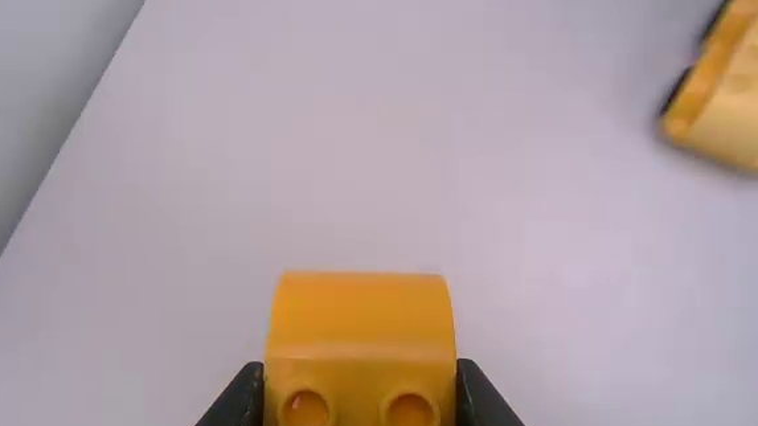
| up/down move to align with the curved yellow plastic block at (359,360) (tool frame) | Up by 1.3 cm. |
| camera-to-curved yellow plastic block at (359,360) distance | 8.5 cm. |
